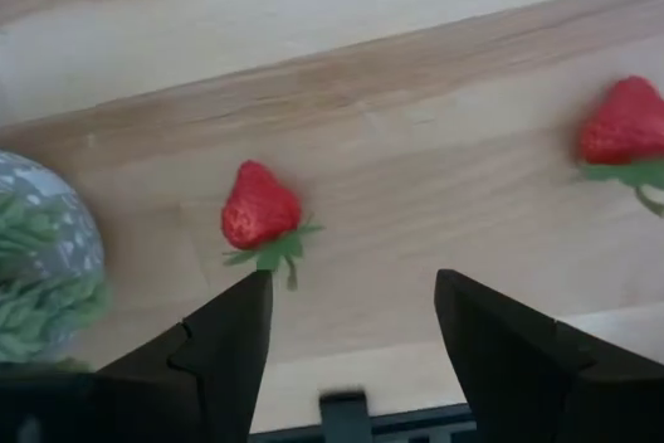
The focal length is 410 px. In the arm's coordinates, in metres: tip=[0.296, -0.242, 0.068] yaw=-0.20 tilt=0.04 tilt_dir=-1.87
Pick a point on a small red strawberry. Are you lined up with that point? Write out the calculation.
Small red strawberry: pixel (636, 135)
Going straight down, the gripper lands at: (344, 202)
Gap right in the picture ~ 0.098 m
Gap up in the picture ~ 0.033 m
Picture right, in the arm's axes = (cos(yaw), sin(yaw)) = (cos(-0.20), sin(-0.20)) = (0.980, -0.199)
Picture up, in the arm's axes = (-sin(yaw), cos(yaw)) = (0.199, 0.980)
Move = gap right * picture right + gap up * picture up = 0.098 * (0.980, -0.199) + 0.033 * (0.199, 0.980) = (0.103, 0.013) m
Goal = tip + move = (0.296, -0.242) + (0.103, 0.013) = (0.399, -0.229) m
Length of the move = sqrt(0.103**2 + 0.013**2) = 0.104 m
Lined up (within 0.02 m)? 0.104 >= 0.02, so no
